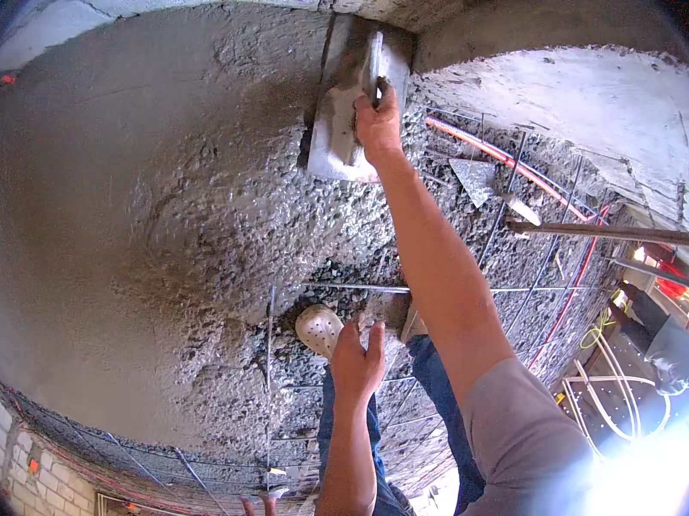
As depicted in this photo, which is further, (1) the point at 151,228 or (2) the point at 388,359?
(2) the point at 388,359

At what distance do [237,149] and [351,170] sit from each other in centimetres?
20.0

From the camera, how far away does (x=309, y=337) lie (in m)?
0.670

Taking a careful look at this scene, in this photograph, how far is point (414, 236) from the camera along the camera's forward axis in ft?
1.040

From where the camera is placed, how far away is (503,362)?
0.664ft

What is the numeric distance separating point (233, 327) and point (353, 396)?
40.1 centimetres

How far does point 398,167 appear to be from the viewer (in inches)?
12.58

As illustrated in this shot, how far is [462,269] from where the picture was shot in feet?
0.921

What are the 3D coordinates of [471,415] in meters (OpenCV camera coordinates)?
(0.120, 0.147, 0.195)

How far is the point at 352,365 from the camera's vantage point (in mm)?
348

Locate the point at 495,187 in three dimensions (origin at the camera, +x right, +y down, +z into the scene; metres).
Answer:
(0.431, -0.204, 0.649)

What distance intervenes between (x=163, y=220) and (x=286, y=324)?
16.33 inches

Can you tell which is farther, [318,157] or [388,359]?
[388,359]

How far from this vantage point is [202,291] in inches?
19.40

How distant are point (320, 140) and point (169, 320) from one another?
49.8cm

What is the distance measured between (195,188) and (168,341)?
14.94 inches

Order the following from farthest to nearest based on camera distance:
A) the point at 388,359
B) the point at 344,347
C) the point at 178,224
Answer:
the point at 388,359, the point at 178,224, the point at 344,347

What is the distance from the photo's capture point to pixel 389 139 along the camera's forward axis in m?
0.322

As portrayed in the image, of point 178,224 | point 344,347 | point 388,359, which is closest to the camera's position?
point 344,347

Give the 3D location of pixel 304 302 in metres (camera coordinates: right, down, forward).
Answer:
(-0.103, 0.116, 0.673)

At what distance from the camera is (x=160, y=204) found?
392 mm

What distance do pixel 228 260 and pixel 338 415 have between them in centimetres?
34.1

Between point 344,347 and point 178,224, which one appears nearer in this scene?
point 344,347
